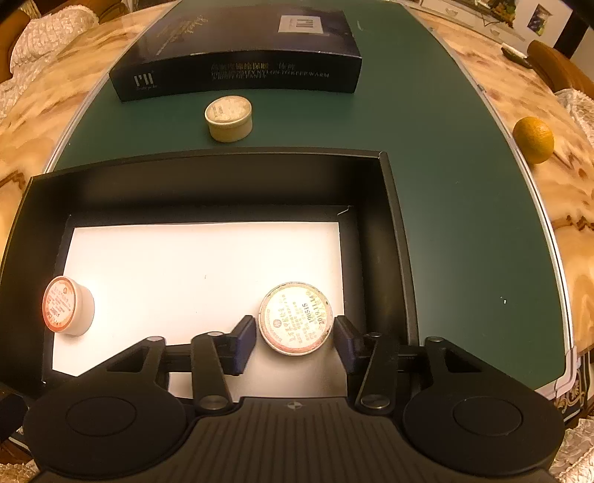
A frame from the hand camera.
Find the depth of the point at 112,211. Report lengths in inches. 7.5 inches
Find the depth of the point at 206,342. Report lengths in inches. 3.6 inches
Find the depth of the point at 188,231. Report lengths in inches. 7.6 inches
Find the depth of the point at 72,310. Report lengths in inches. 5.5 inches
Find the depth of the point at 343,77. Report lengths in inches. 9.6 inches
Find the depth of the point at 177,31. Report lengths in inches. 9.3 inches
